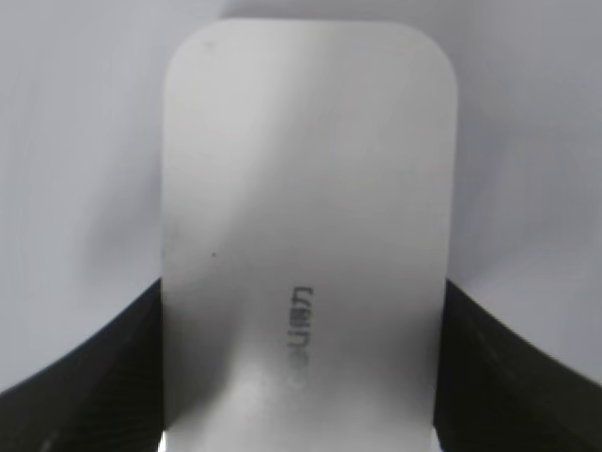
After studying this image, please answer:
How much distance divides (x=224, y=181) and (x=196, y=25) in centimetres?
5.2

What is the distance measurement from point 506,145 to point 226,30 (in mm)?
83

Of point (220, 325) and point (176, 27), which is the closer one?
point (220, 325)

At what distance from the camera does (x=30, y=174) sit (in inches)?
5.07

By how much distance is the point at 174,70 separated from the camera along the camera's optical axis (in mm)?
93

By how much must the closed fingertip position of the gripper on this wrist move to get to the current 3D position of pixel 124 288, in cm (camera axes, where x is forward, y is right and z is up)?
(1.4, -5.1, 0.2)

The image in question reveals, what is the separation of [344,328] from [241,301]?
0.88 inches

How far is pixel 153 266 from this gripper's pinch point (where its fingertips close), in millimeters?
45

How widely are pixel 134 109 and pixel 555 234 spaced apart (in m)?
0.12

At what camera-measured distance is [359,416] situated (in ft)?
0.33

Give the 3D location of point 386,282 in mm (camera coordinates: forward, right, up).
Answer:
(96, 17, -15)

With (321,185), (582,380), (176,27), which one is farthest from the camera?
(176,27)

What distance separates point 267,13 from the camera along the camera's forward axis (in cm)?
12.1

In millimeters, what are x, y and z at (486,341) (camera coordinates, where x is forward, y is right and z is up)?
(86, 34, -25)

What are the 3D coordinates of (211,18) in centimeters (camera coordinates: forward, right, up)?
(12.1, -2.4, 5.0)

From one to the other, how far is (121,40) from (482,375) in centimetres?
11.5

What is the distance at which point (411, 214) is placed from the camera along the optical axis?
9.5 centimetres

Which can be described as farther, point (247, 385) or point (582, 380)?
point (247, 385)

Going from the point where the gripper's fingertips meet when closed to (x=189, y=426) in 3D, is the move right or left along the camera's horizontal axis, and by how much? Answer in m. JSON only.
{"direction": "left", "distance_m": 0.023}

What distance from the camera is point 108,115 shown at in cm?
12.6

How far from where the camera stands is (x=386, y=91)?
0.09 meters

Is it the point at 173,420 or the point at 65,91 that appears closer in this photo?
the point at 173,420

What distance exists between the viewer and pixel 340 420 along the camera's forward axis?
0.10 metres

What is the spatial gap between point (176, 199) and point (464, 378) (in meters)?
0.07

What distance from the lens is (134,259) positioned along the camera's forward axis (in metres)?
0.13

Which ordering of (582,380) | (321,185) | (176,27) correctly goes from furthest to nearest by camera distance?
(176,27) > (321,185) > (582,380)

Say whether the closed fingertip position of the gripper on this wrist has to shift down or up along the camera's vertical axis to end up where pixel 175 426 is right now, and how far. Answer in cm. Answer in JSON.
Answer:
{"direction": "down", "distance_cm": 2.2}
